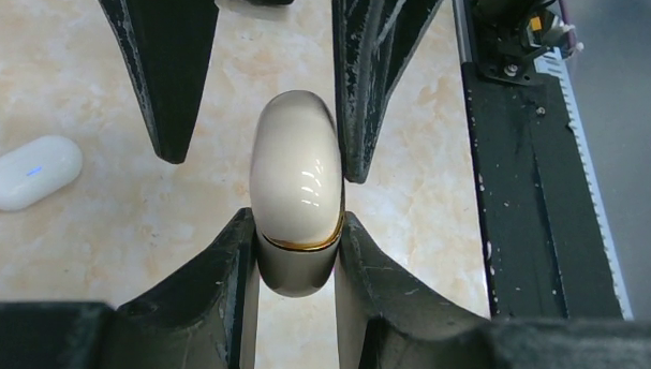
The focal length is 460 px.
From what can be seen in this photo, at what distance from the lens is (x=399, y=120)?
17.31 inches

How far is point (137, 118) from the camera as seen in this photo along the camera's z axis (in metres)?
0.36

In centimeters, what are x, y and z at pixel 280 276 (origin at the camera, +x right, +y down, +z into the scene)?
(-1.2, 2.3, 11.9)

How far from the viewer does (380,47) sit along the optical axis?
12.7 cm

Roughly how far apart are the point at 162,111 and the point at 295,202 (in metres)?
0.06

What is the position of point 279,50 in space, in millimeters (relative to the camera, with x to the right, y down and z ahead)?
(-44, -128, 437)

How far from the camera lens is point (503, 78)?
1.607 feet

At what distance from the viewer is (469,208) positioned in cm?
41.8

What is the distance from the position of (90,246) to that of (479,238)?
309 mm

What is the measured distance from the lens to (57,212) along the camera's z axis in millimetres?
316

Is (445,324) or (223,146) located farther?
(223,146)

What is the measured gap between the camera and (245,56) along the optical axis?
1.388ft

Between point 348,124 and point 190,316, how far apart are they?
69mm

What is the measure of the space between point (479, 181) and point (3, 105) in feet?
1.33

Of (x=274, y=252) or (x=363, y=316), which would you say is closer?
(x=363, y=316)

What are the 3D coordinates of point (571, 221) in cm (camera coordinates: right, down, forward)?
(22.2, 3.3, 43.5)

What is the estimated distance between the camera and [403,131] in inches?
17.14

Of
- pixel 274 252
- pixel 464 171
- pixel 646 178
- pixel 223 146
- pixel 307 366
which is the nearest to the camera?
pixel 274 252

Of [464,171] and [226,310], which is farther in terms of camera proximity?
[464,171]

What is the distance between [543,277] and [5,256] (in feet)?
1.35

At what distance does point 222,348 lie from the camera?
7.9cm

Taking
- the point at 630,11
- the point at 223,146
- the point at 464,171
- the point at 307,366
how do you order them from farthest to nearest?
the point at 630,11
the point at 464,171
the point at 223,146
the point at 307,366
